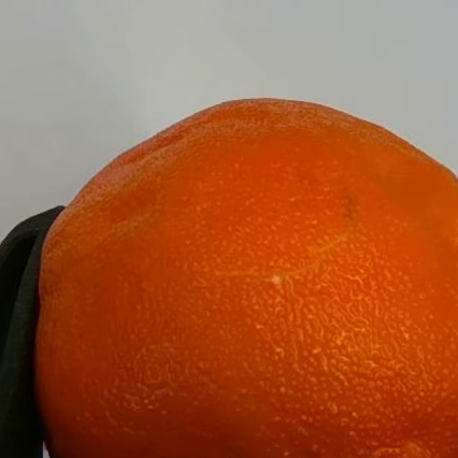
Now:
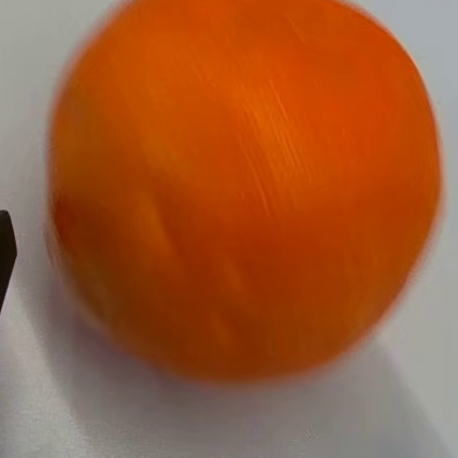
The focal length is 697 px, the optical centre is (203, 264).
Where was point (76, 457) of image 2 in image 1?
out of view
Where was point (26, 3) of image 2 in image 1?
out of view
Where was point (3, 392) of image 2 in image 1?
out of view
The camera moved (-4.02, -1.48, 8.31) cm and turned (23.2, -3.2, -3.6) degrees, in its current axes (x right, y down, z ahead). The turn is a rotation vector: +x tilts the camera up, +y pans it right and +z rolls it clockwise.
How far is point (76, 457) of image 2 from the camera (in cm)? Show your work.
In image 1: out of view, so can't triangulate
Depth by eye ≈ 14.2 cm
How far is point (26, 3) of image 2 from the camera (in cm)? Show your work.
In image 1: out of view, so can't triangulate
Depth by eye ≈ 21.7 cm
